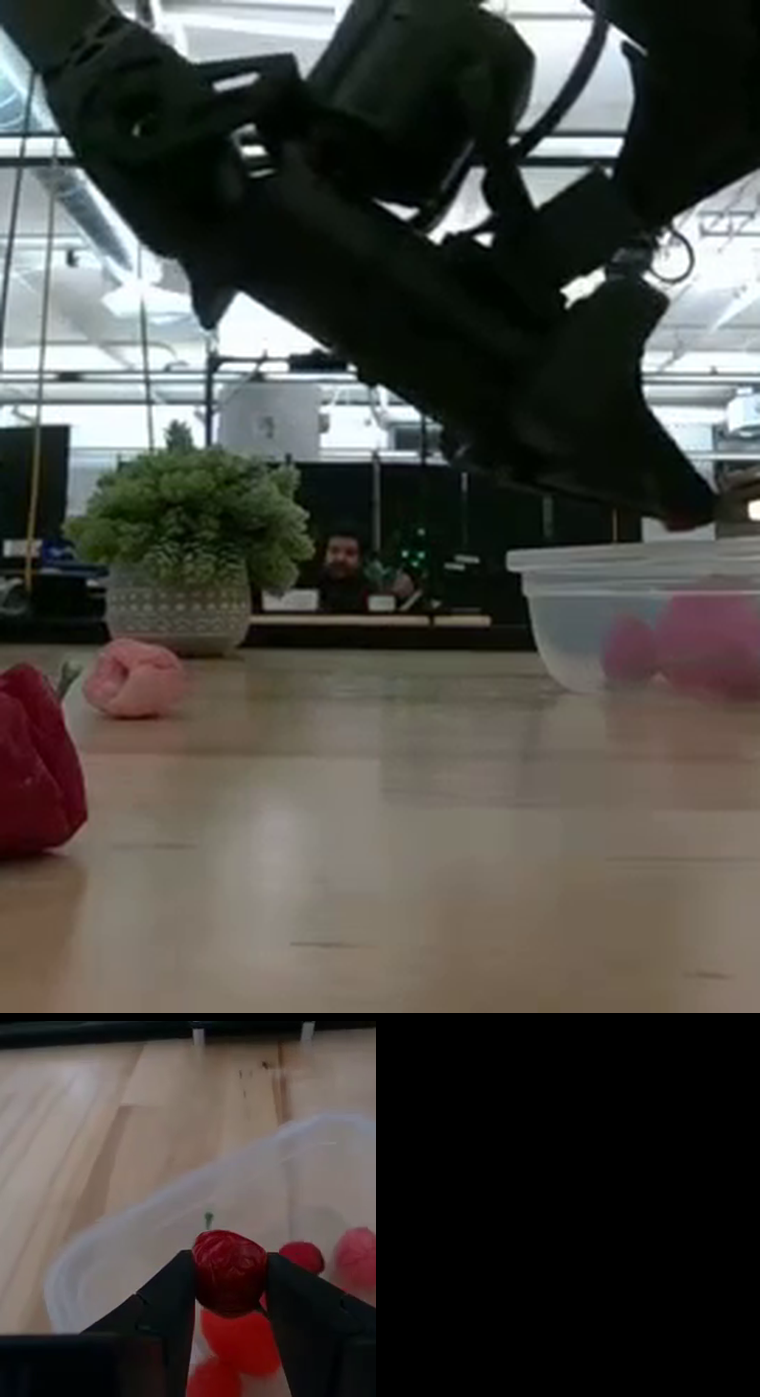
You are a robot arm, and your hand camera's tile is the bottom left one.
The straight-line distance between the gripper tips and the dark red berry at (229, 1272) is 0.015 m.
